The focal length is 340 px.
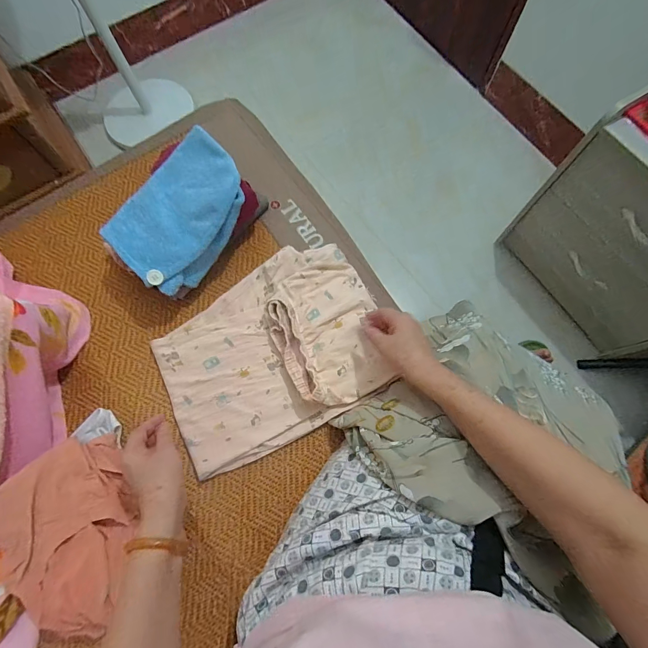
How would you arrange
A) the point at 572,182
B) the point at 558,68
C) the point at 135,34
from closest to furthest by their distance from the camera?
the point at 572,182 < the point at 558,68 < the point at 135,34

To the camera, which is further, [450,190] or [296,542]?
[450,190]

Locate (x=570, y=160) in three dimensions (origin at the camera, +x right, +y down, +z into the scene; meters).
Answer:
(0.595, -0.394, 0.831)

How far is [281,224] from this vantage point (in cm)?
61.2

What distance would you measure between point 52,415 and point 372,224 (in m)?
1.02

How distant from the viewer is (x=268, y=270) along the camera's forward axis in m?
0.56

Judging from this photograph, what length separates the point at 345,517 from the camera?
0.36m

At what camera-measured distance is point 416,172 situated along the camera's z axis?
127.6 cm

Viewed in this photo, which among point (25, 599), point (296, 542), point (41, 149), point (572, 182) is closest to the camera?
point (296, 542)

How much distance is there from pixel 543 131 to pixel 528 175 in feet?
0.51

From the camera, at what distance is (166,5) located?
1.44 m

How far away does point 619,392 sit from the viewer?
111.7 cm

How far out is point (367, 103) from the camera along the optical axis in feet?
4.43

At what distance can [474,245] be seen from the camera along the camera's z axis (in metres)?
1.19

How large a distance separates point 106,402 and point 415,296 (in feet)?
3.00

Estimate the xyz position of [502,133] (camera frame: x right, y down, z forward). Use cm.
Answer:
(66.1, -70.3, 126.9)

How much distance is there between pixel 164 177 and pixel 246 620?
1.970 feet

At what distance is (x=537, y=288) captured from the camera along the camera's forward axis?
3.736 feet

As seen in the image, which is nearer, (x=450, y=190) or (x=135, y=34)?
(x=450, y=190)

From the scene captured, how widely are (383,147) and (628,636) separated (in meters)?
1.42

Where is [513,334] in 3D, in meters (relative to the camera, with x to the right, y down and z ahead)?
(0.615, 0.035, 1.116)

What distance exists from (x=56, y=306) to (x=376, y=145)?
1.23 metres

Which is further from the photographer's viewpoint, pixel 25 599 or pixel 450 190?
pixel 450 190
